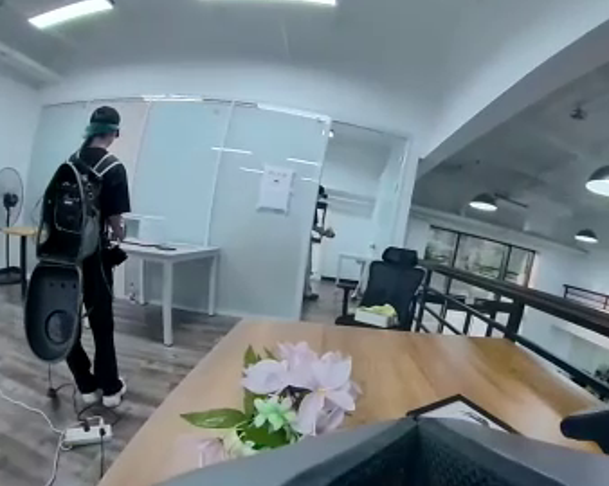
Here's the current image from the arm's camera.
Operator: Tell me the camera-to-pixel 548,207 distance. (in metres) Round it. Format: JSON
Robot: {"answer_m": 4.1}
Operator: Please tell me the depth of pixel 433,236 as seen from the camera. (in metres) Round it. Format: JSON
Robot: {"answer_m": 5.6}
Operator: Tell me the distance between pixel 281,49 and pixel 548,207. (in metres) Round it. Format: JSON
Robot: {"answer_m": 5.5}
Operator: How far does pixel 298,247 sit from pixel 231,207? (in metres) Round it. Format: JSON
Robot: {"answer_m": 0.9}
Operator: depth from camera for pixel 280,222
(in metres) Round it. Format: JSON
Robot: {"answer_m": 3.2}
